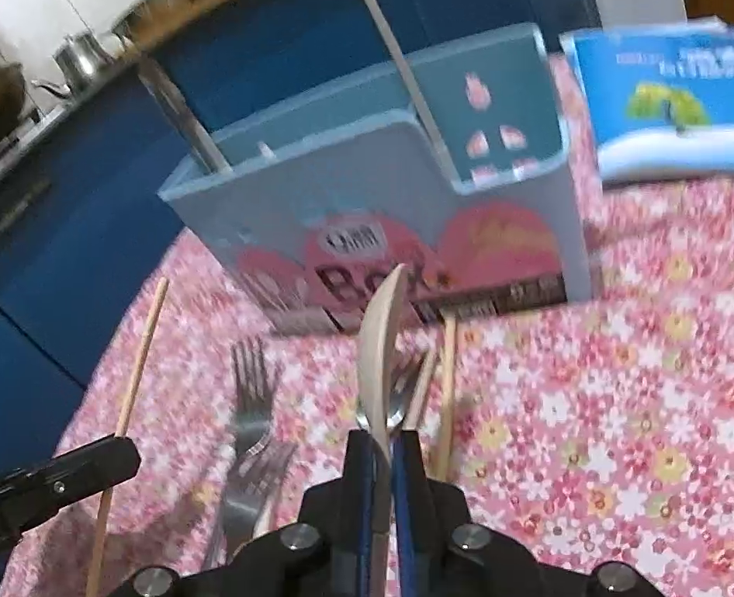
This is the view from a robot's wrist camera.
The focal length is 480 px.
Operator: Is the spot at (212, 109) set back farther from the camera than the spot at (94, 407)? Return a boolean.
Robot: True
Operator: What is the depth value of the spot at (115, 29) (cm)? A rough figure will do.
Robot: About 72 cm
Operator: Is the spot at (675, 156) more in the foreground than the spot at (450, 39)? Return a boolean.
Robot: True
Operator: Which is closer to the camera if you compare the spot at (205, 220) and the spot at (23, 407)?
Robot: The spot at (205, 220)
